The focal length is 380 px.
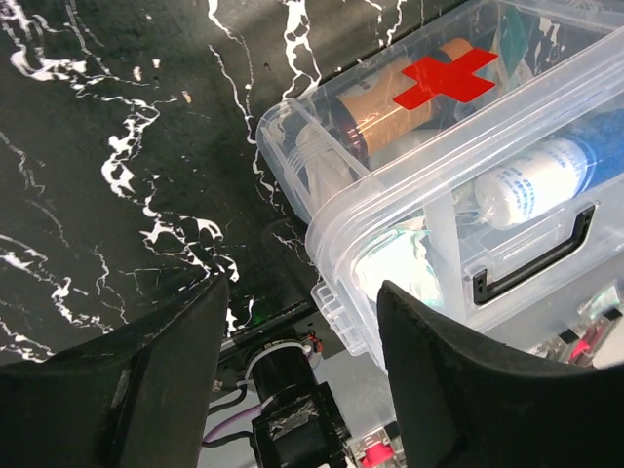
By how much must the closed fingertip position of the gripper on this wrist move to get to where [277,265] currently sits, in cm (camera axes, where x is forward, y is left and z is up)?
(19.6, 2.3, -0.7)

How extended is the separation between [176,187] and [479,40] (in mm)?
208

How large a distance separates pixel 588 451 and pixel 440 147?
13.2 cm

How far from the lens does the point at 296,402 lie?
1.090ft

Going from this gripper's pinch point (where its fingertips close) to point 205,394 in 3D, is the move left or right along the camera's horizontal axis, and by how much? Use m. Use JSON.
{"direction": "left", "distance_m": 0.029}

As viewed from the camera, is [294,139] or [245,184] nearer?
[294,139]

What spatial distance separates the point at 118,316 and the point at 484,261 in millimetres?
277

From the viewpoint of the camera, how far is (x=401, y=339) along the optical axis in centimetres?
10.8

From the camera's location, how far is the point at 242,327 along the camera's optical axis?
1.255ft

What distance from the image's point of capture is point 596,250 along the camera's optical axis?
256 mm

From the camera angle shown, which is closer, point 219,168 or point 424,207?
point 424,207

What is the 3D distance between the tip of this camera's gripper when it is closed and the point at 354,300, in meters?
0.05

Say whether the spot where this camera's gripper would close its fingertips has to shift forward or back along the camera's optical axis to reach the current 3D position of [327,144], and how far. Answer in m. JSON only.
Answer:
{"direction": "forward", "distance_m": 0.050}

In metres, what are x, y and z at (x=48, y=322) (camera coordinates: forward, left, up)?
(0.291, 0.197, -0.066)

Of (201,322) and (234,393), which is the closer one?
(201,322)

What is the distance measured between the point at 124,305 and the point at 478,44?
12.23 inches

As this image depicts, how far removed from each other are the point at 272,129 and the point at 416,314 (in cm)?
16.9

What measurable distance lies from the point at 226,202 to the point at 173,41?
4.42 inches

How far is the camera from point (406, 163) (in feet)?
0.51

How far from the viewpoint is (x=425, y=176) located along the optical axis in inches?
6.20

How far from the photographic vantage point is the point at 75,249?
26.0cm

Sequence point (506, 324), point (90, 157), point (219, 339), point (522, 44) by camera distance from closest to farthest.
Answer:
point (219, 339) < point (522, 44) < point (90, 157) < point (506, 324)

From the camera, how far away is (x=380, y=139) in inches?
7.75

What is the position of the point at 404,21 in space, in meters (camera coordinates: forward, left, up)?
(0.244, -0.064, 0.138)

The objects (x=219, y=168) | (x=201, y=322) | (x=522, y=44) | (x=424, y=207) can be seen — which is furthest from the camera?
(x=219, y=168)

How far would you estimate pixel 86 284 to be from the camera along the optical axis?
282 mm

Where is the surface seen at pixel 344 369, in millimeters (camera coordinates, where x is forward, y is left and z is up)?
(526, -55, -182)
